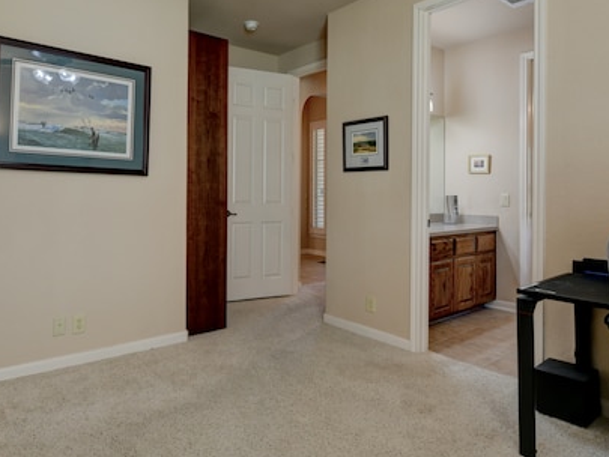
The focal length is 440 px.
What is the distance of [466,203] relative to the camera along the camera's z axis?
15.7ft

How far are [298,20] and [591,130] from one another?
2490 mm

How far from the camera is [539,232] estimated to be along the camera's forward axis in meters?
2.61

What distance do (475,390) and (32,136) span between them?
2.95m

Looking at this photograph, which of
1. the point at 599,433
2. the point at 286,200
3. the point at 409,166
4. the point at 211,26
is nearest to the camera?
the point at 599,433

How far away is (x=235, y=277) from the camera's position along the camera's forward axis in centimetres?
442

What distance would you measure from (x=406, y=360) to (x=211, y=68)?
2.60 meters

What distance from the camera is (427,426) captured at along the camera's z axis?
2.26 m

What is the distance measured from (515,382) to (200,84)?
2.92m

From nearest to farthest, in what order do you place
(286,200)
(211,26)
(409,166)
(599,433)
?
(599,433) < (409,166) < (211,26) < (286,200)

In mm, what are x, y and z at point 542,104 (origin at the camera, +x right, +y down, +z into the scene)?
(1286, -688, 2528)

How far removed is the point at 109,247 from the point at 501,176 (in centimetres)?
368

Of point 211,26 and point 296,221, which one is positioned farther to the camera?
point 296,221

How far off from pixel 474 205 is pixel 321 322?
2083 mm

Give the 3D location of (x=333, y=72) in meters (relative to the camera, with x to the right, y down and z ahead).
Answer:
(0.23, -1.33, 3.71)

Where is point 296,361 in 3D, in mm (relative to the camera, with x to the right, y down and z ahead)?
(-63, 861, 2995)

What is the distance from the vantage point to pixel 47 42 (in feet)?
8.12

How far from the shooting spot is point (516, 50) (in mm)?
4314

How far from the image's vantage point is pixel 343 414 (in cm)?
233

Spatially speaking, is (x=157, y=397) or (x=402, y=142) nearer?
(x=157, y=397)

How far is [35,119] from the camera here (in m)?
2.45

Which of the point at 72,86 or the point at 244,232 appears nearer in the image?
the point at 72,86

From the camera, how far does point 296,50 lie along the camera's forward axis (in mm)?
4717
